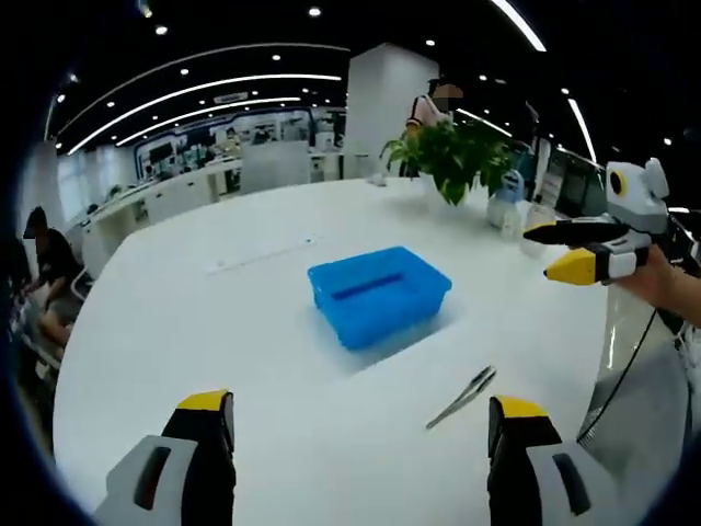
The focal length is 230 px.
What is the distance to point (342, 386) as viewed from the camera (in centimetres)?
23.5

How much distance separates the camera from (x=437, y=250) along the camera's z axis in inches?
19.69

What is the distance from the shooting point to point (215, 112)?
3.164m

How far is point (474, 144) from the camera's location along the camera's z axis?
0.505 metres

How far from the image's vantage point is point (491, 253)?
1.683ft

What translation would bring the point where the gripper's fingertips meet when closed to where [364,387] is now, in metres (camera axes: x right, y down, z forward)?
(-0.002, 0.055, 0.119)

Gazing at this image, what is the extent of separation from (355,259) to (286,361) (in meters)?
0.176

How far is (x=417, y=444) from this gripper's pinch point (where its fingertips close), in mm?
129

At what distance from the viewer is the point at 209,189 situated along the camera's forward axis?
1.841 m

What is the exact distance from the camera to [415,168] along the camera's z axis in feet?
2.074

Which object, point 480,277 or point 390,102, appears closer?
point 480,277

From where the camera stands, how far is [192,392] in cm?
19.7

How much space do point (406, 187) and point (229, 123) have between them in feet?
16.379

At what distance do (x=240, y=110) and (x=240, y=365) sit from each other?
5.640 m

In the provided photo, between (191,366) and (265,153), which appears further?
(265,153)

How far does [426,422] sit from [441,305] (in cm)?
19.4

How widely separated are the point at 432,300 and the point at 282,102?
224.77 inches

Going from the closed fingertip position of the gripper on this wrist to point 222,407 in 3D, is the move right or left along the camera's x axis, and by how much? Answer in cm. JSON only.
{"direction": "left", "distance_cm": 6.5}

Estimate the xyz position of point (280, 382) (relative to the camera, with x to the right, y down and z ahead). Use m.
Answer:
(-0.091, 0.112, 0.230)

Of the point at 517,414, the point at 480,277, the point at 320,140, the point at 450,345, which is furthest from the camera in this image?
the point at 320,140

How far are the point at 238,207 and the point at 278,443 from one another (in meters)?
0.764

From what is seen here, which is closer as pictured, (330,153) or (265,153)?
(265,153)

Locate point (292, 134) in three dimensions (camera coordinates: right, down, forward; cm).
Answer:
(-88.0, -187.6, 239.3)

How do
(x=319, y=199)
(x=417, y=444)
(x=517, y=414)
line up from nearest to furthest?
(x=517, y=414) < (x=417, y=444) < (x=319, y=199)

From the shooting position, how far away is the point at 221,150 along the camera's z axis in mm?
3442

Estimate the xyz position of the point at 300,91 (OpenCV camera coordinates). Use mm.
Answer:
(-1404, -4329, 3770)

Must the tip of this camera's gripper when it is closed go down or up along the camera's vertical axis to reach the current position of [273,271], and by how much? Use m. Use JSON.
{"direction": "up", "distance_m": 0.080}
